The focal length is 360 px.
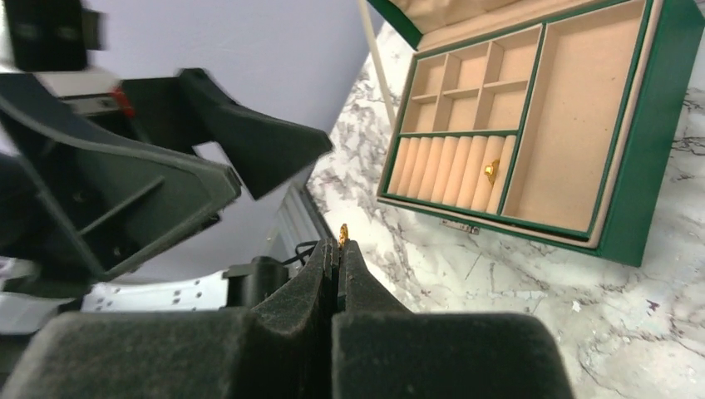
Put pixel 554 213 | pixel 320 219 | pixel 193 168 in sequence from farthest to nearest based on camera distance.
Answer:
pixel 320 219, pixel 554 213, pixel 193 168

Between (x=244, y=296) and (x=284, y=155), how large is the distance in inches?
10.90

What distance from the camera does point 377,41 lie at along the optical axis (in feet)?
1.920

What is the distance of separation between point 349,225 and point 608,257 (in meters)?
0.365

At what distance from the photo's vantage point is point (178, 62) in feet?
1.830

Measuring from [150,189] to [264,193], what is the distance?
95mm

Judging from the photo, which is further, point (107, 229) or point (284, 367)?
point (107, 229)

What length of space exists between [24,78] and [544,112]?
1.024 feet

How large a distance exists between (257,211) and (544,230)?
24.31 inches

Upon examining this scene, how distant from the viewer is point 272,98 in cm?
63.9

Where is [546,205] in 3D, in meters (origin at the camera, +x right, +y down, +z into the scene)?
(0.138, 0.003, 0.258)

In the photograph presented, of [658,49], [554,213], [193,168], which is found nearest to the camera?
[193,168]

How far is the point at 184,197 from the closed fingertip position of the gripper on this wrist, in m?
0.067

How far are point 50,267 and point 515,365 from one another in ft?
1.051

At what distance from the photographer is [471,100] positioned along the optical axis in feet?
1.103

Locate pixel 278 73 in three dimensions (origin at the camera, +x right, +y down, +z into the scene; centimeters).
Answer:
(-13.0, -22.1, 62.1)

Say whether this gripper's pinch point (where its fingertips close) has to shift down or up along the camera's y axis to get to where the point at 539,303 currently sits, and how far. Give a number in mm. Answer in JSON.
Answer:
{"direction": "down", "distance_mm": 63}

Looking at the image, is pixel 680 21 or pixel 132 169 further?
pixel 680 21

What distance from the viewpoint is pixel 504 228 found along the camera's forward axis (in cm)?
25.8

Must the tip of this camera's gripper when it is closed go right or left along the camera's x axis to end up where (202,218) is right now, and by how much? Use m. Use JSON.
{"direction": "left", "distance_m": 0.057}

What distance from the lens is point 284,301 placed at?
0.084 meters

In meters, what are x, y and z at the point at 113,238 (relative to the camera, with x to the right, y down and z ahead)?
(-0.109, 0.017, 0.162)

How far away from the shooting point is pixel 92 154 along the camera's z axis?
0.508ft

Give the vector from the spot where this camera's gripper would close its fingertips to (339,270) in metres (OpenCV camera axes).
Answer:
(0.001, 0.002, -0.042)

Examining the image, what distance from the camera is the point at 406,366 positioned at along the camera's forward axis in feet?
0.099

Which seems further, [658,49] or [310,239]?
[310,239]

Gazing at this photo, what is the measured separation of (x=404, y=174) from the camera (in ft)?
1.223
